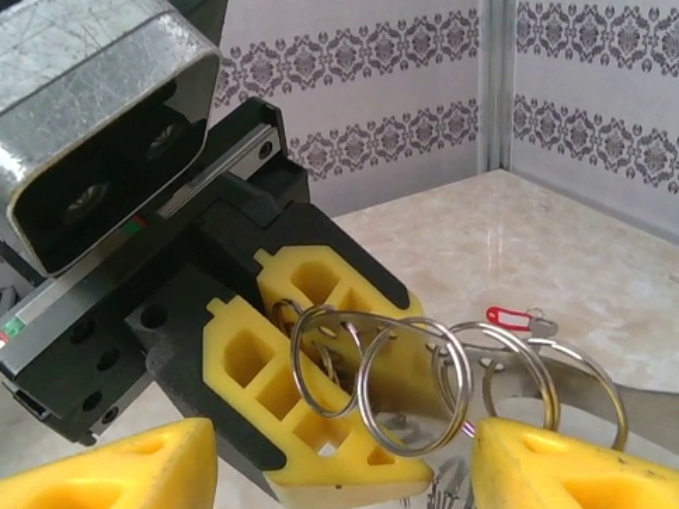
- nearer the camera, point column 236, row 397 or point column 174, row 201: point column 236, row 397
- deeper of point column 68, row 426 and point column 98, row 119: point column 68, row 426
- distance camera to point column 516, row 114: 85.1 centimetres
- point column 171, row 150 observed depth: 11.0 centimetres
